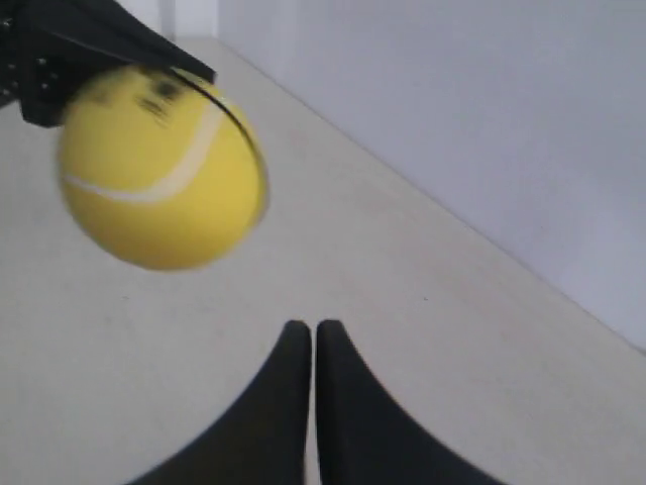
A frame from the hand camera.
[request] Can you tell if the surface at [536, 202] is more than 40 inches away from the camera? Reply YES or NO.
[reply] NO.
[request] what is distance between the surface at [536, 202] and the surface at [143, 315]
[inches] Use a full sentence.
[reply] The vector from the surface at [536, 202] to the surface at [143, 315] has a length of 14.1 inches.
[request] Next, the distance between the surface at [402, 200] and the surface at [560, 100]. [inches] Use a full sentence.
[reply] The distance of the surface at [402, 200] from the surface at [560, 100] is about 7.5 inches.
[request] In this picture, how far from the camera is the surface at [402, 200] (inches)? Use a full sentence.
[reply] Seen from the camera, the surface at [402, 200] lies at a depth of 22.1 inches.
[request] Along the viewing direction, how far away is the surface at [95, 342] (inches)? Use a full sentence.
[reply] Along the camera's viewing axis, the surface at [95, 342] is 12.8 inches out.
